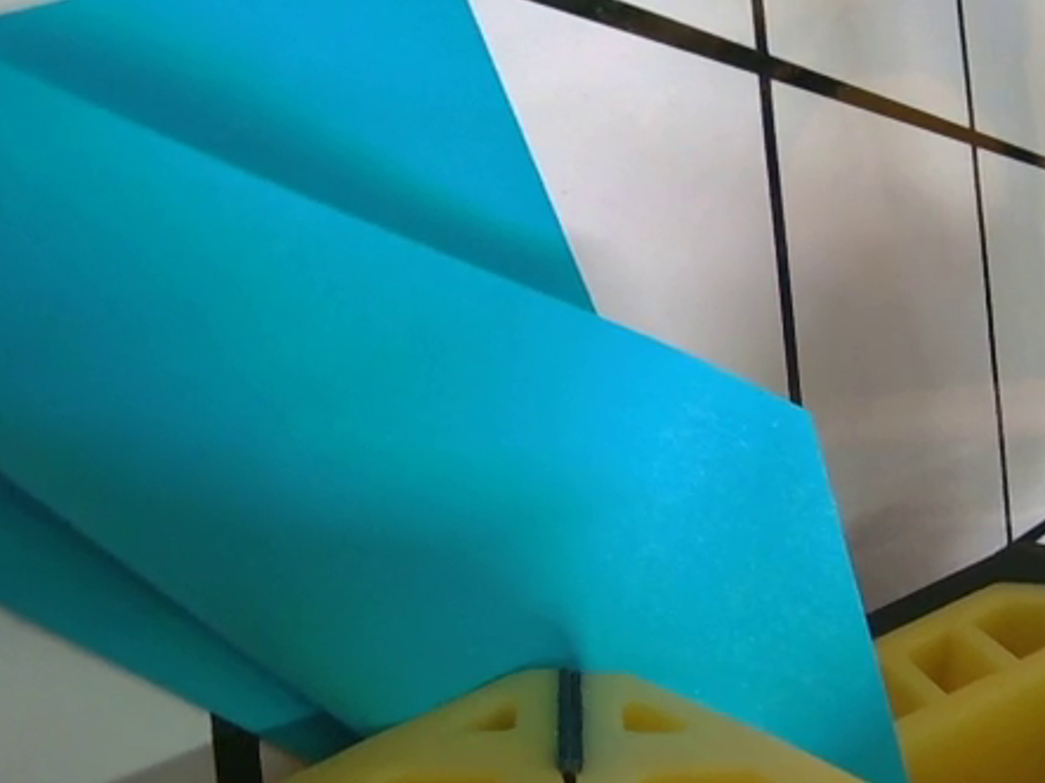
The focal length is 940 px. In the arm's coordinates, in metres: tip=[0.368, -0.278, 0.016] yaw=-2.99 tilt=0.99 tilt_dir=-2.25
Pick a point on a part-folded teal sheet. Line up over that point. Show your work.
Part-folded teal sheet: pixel (355, 442)
Where the gripper would land: (509, 705)
Offset right in the picture ~ -0.029 m
Offset up in the picture ~ 0.027 m
Picture right, in the arm's axes = (cos(yaw), sin(yaw)) = (cos(-2.99), sin(-2.99)) = (-0.989, -0.151)
Picture up, in the arm's axes = (-sin(yaw), cos(yaw)) = (0.151, -0.989)
Move = offset right * picture right + offset up * picture up = -0.029 * (-0.989, -0.151) + 0.027 * (0.151, -0.989) = (0.033, -0.022) m
New position = tip + move = (0.368, -0.278) + (0.033, -0.022) = (0.401, -0.300) m
Length of the move = sqrt(0.033**2 + (-0.022)**2) = 0.040 m
Already lined up (within 0.02 m)? 0.040 >= 0.02, so no
